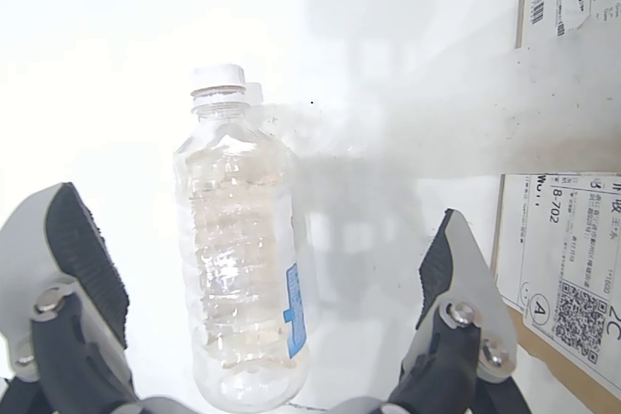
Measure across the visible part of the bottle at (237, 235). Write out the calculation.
Real span ≈ 17.9 cm
Edges: (222, 64), (254, 412)
Span in pixels = sqrt((254 - 222)^2 + (412 - 64)^2) = 349 px
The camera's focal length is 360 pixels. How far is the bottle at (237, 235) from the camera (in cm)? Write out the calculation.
Depth = focal length * real span / span in pixels = 360 * 17.9 / 349 = 18.5 cm
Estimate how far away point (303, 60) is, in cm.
21.6
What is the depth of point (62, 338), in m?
0.077
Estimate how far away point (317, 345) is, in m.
0.240
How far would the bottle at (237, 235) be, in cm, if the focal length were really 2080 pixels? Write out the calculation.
Depth = focal length * real span / span in pixels = 2080 * 17.9 / 349 = 106.7 cm
